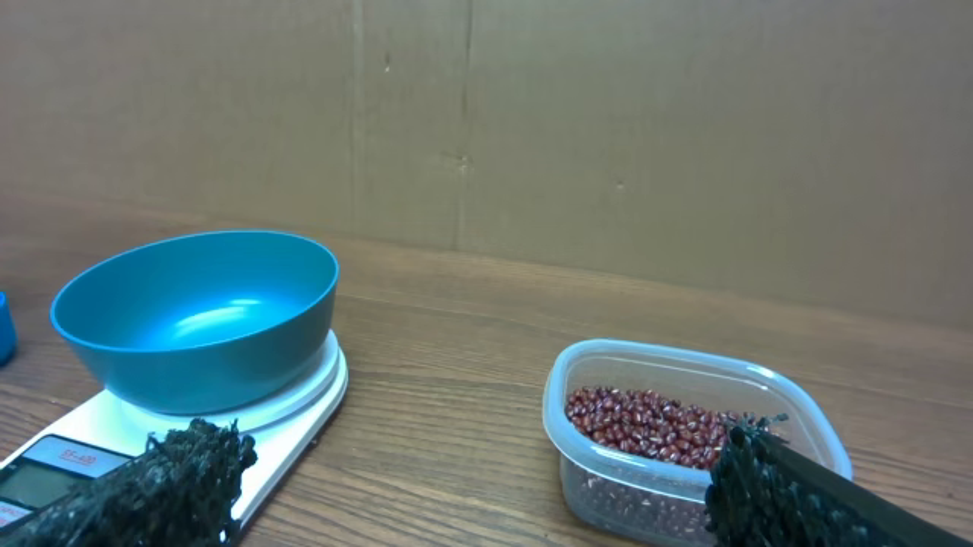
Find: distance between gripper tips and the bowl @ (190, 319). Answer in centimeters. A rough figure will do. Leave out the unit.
37

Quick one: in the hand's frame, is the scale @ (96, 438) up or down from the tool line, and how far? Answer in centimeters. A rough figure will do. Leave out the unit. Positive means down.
15

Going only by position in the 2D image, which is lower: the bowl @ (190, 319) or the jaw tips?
the jaw tips

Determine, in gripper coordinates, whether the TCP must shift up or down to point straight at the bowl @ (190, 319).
down

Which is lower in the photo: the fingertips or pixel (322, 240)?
the fingertips

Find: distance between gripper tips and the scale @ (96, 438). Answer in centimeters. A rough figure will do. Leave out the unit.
32

